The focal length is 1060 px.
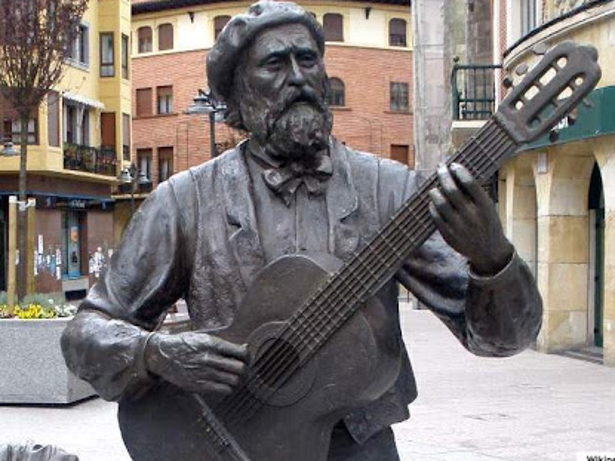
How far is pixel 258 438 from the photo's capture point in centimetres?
229

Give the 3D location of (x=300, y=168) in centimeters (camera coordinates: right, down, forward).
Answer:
(-2, -14, 243)

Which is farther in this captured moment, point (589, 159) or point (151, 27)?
point (151, 27)

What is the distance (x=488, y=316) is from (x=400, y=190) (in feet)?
1.35

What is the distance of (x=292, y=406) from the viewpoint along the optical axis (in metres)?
2.26

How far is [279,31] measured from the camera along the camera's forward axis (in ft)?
7.88

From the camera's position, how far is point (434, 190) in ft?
6.96

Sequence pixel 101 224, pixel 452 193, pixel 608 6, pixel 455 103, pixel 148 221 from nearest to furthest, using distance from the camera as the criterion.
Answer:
pixel 452 193, pixel 148 221, pixel 608 6, pixel 455 103, pixel 101 224

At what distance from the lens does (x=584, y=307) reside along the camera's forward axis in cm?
1561

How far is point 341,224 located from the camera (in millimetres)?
2423

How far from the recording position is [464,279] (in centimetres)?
239

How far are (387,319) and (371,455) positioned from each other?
1.09 ft

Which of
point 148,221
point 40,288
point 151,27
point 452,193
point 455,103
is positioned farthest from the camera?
point 151,27

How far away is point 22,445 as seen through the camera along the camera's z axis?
8.92 ft

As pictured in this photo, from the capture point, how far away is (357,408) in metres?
2.31

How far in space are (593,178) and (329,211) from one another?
45.7 ft

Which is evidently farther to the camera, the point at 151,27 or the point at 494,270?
the point at 151,27

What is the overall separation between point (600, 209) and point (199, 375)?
46.3ft

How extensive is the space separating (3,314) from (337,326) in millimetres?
9008

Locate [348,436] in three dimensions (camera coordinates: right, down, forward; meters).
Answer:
(0.09, 0.46, 2.38)

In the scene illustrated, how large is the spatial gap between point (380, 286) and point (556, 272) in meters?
13.6

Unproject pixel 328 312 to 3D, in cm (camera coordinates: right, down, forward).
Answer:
(4, 17, 224)

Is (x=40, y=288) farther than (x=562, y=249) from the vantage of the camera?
Yes
